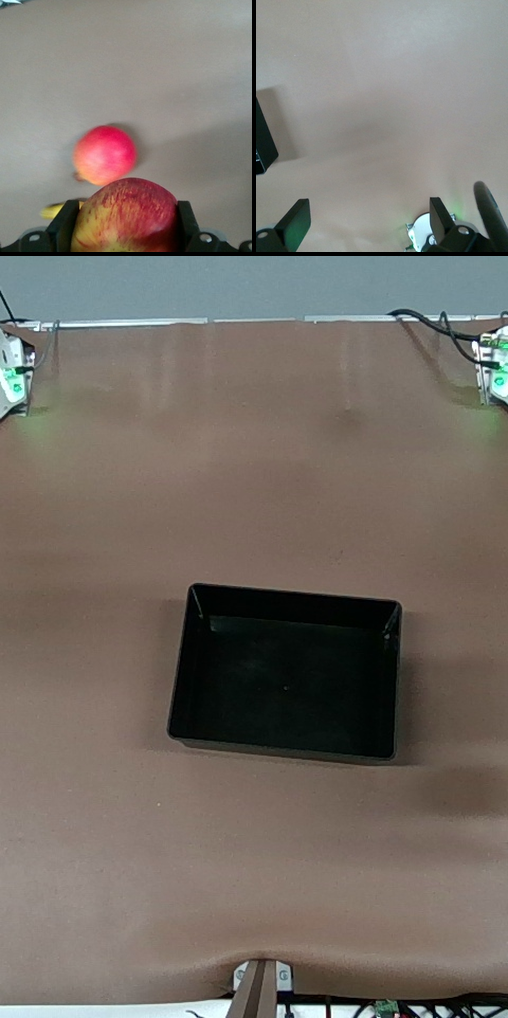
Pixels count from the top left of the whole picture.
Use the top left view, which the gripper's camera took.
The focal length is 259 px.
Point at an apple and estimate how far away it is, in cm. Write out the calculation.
Pixel: (125, 227)
Edge pixels: (74, 229), (177, 229)
Span in the image = 177 - 74 = 103 px
Real span ≈ 5.4 cm
Depth = focal length * real span / span in the image = 259 * 5.4 / 103 = 13.6 cm
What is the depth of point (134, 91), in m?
0.374
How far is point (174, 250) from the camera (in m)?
0.129
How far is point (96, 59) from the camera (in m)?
0.372
